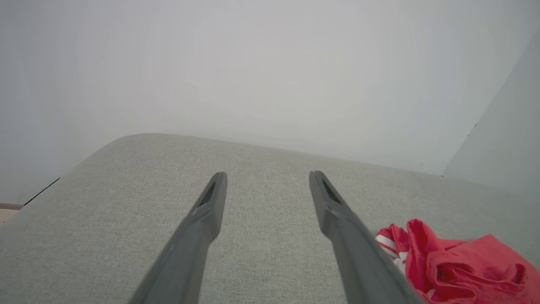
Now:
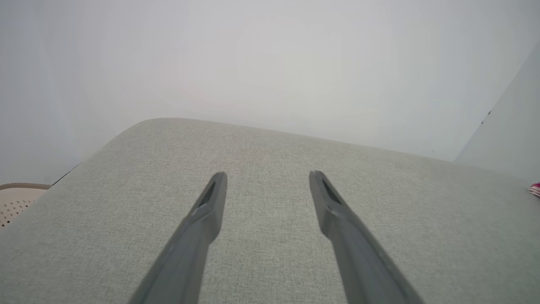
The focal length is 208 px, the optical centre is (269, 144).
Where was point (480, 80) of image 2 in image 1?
[465, 93]
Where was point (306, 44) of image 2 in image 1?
[293, 59]
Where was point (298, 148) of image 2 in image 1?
[284, 167]
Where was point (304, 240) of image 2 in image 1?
[290, 276]
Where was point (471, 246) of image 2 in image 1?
hidden
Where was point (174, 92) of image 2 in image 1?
[157, 106]
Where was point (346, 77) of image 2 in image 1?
[333, 91]
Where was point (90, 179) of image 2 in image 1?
[55, 208]
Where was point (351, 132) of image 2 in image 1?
[340, 145]
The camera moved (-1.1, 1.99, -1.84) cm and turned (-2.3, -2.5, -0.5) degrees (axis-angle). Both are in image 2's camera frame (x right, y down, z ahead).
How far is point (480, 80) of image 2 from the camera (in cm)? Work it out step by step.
Match in image 1: (465, 93)
Lens distortion: too large to triangulate
Depth ≈ 59.1 cm
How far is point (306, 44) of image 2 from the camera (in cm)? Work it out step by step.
Match in image 1: (293, 59)
Lens distortion: small
With the camera's turn undone = (293, 59) rotated by (2.3, 2.5, 0.5) degrees = (304, 49)
Disparity in y = 49 − 44 = 5 px, too small to triangulate
Depth ≈ 55.0 cm
